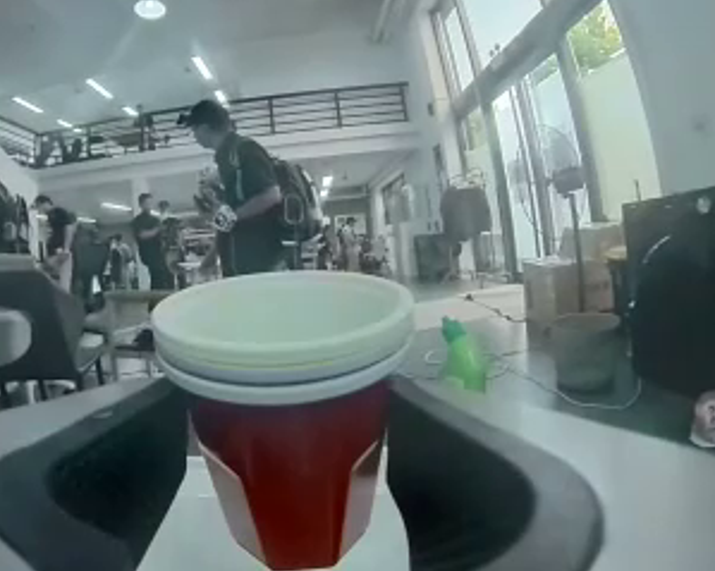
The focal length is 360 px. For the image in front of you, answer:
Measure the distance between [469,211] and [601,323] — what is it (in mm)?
3137

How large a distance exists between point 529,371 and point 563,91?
2580mm

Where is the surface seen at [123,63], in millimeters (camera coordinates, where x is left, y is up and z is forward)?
(4589, 4281, 5281)

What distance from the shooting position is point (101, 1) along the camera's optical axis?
3816 mm

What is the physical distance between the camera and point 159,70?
5.42 metres

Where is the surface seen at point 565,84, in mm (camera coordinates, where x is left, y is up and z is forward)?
(-1971, 1712, 2812)

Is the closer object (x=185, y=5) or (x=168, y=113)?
(x=185, y=5)

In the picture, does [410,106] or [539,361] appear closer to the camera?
[539,361]

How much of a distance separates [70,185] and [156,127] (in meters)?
2.02

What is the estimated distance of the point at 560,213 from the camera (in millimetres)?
3442

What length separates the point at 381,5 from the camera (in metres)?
4.94

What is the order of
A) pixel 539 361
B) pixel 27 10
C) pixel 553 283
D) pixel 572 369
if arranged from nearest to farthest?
pixel 572 369 < pixel 539 361 < pixel 553 283 < pixel 27 10

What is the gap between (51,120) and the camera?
566.0cm

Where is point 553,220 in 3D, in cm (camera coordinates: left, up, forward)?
(-204.3, 59.5, 357.6)

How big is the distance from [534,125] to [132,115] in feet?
22.42

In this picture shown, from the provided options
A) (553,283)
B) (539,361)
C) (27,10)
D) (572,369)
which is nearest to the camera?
(572,369)

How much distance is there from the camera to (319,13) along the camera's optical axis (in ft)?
17.52

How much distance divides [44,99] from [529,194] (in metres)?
9.23

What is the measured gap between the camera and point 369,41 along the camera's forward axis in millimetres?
5620

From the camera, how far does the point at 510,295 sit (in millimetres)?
3773

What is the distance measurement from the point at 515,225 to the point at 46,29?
825.8 centimetres

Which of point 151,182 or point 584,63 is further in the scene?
point 151,182

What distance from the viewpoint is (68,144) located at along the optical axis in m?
5.45
